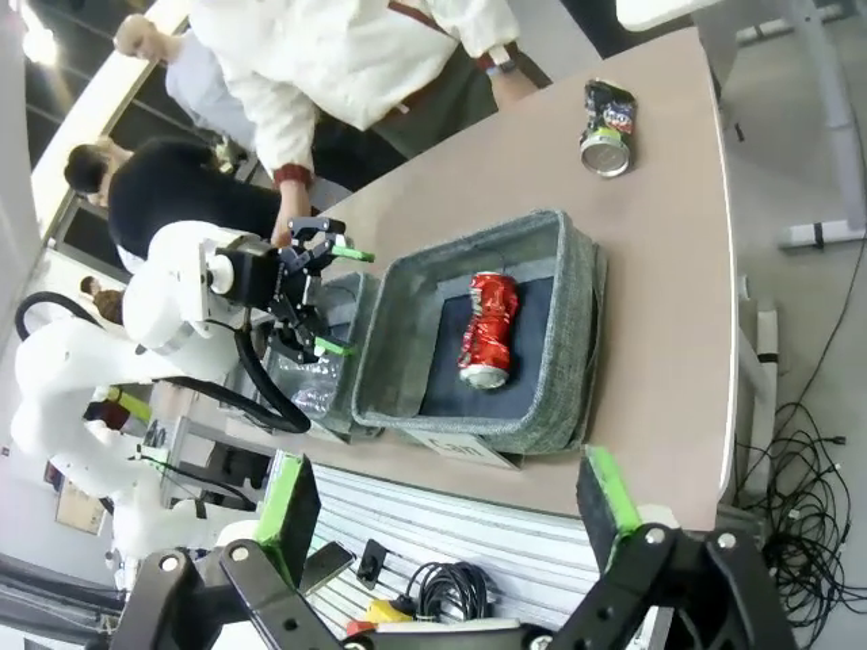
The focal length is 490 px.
<question>Let me know whether the red can located at (487, 329) exceeds 9 cm in width.
(A) Yes (B) No</question>
<answer>(B) No</answer>
<question>For the red can located at (487, 329) and the basket located at (577, 327), whose distance to the camera is larger?
(A) the basket (B) the red can</question>
<answer>(B) the red can</answer>
<question>What's the biggest dimension of the red can located at (487, 329)?
(A) 4 cm (B) 7 cm (C) 13 cm (D) 2 cm</question>
<answer>(C) 13 cm</answer>
<question>Report the depth value at the dark can located at (608, 127).
(A) 50 cm (B) 103 cm (C) 214 cm (D) 24 cm</question>
<answer>(A) 50 cm</answer>
